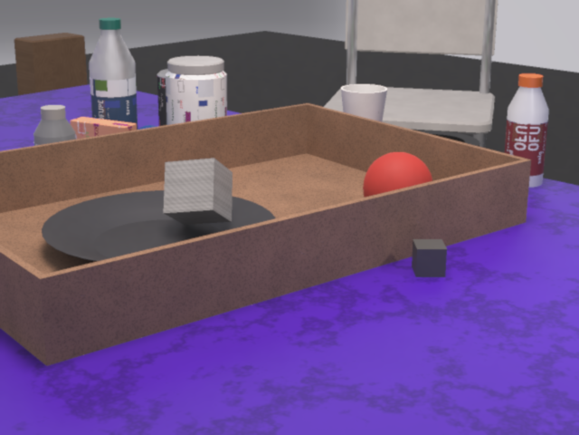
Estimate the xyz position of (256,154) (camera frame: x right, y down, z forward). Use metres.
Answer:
(-0.046, -0.088, 1.375)

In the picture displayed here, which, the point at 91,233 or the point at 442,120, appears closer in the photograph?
the point at 91,233

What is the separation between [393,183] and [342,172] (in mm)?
253

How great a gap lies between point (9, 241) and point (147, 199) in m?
0.17

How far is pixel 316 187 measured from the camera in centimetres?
126.9

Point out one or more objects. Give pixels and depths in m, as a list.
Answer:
- cube (198, 191): 1.049 m

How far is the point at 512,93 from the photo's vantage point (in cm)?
518.5

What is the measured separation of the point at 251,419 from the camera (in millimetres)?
713

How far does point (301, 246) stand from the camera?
3.060ft

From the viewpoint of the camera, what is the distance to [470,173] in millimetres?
1067

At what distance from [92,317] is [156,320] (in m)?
0.06

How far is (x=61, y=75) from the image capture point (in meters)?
2.55

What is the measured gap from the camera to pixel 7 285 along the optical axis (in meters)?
0.83

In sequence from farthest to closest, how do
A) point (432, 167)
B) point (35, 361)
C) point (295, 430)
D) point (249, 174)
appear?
point (249, 174)
point (432, 167)
point (35, 361)
point (295, 430)

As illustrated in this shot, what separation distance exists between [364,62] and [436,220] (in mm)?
5191

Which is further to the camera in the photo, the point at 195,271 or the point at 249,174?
the point at 249,174

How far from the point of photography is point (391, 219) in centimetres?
100.1

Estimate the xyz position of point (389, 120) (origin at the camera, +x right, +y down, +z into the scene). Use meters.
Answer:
(0.249, -0.240, 2.457)
